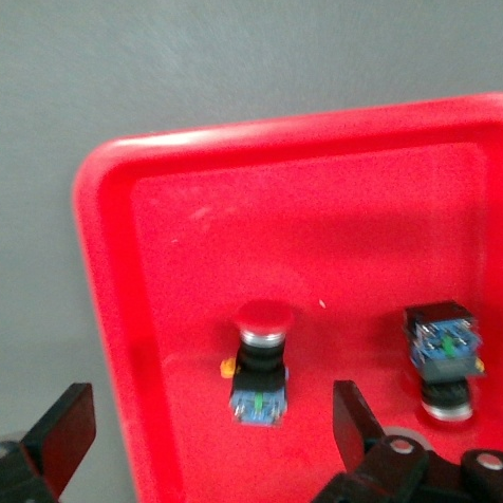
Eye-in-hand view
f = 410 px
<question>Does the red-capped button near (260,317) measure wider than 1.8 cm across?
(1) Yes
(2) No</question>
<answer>1</answer>
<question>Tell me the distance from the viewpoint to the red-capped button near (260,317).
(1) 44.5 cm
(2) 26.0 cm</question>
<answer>2</answer>
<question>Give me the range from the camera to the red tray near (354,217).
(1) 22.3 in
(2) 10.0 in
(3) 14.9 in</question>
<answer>2</answer>
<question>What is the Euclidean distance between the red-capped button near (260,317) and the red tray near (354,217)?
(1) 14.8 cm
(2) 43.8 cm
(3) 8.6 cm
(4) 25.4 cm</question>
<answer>3</answer>
